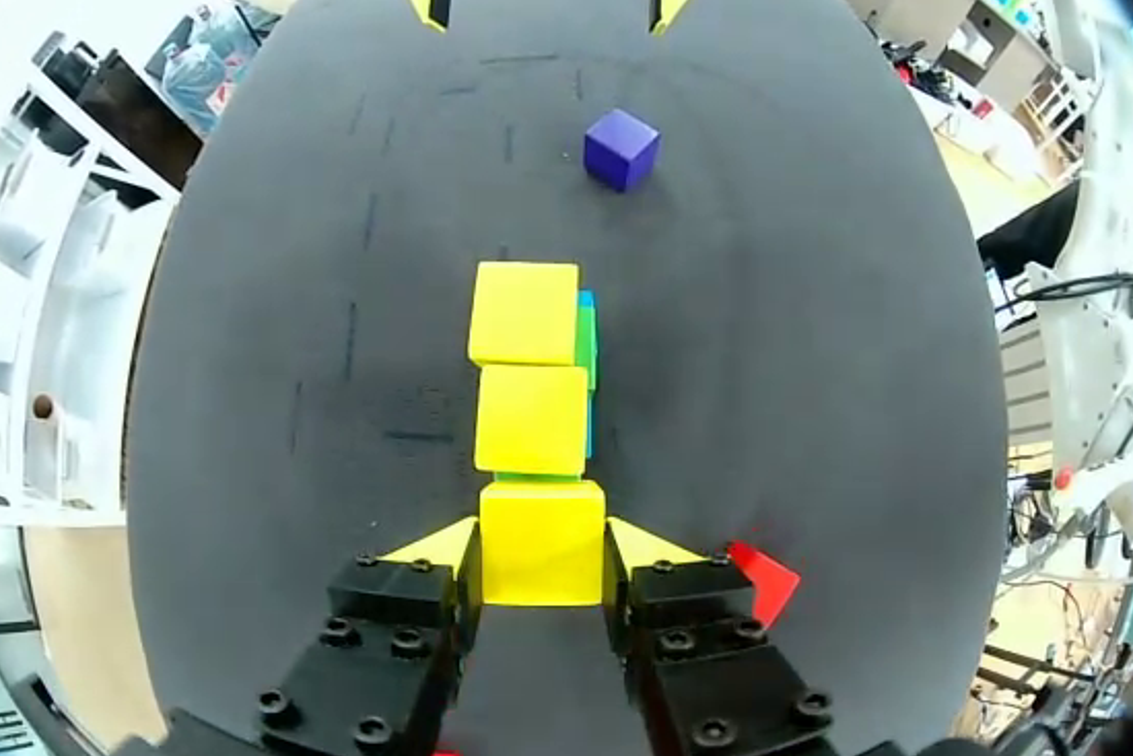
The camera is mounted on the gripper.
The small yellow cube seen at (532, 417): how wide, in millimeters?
30 mm
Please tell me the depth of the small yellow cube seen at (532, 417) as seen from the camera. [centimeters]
12.0 cm
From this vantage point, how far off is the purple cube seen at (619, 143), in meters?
0.207 m
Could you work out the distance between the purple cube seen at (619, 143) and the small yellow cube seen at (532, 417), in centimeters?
16.3 cm
